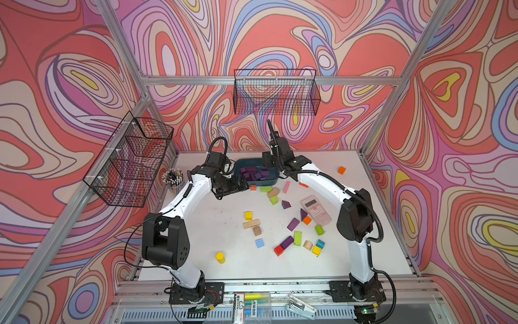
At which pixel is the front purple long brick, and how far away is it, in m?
(289, 240), 0.861 m
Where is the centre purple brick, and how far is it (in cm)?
(294, 223), 92.6 cm
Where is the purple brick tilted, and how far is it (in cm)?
(253, 177), 107.3 cm
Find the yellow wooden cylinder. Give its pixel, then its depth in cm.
(220, 256), 78.7 cm
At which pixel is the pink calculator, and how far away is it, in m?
(311, 203), 0.977 m
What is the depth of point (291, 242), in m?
0.86
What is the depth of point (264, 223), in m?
0.93
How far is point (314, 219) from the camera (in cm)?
94.3
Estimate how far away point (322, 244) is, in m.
0.84
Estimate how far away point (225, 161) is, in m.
0.74
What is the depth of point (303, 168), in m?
0.65
